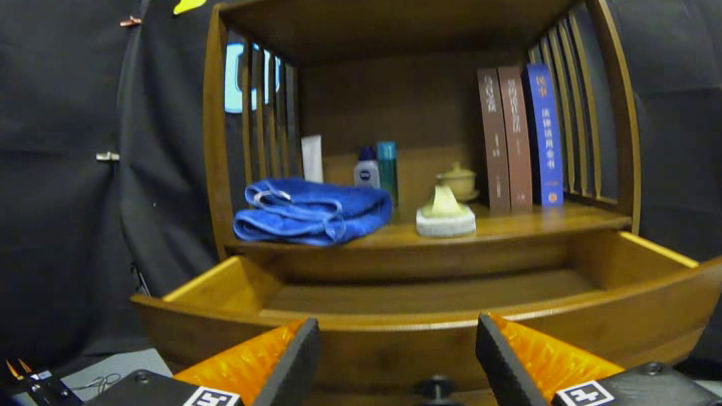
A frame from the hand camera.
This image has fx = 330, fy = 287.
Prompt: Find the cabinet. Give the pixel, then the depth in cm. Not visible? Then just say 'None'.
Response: x=415, y=21, 46.0cm

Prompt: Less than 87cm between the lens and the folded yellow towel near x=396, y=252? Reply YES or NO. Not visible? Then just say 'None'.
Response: None

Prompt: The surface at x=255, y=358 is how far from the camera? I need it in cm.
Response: 10.7cm

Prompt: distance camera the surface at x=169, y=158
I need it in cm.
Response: 111.0cm

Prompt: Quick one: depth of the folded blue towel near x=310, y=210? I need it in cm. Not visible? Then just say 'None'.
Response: 40.5cm

